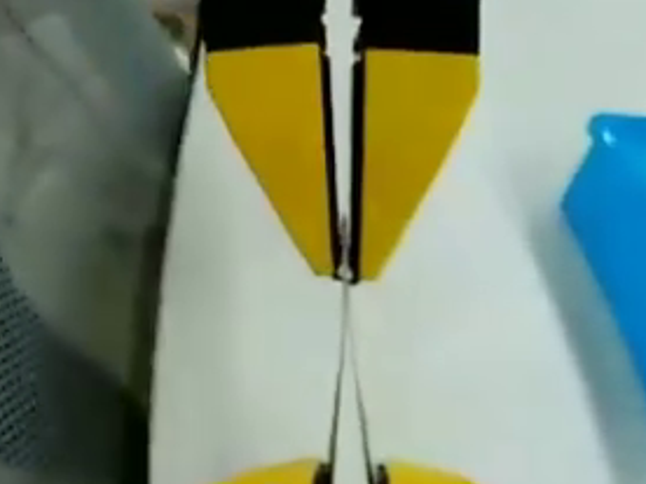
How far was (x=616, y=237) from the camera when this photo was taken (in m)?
0.189

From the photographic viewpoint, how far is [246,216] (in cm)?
20.9

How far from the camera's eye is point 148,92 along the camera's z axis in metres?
0.248

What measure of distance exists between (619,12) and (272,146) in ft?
1.704

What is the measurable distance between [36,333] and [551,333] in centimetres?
20.9

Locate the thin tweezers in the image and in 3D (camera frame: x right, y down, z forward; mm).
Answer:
(345, 344), at (8, 38, 178)

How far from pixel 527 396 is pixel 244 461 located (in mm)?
106

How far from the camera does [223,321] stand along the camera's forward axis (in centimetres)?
17.8

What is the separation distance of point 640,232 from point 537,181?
0.075 meters

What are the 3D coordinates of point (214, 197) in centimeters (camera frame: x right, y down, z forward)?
(-4.8, -1.9, 21.3)

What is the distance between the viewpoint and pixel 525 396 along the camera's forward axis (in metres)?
0.170

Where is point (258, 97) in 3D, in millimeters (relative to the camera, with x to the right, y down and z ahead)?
(-11, -25, 83)

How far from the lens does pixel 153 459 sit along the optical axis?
0.145 metres

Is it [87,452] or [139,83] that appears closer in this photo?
[87,452]

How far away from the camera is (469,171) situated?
9.45 inches

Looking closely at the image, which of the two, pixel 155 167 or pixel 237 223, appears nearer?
pixel 237 223

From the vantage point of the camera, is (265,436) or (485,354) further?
(485,354)

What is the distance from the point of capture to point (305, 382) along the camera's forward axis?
6.61 inches
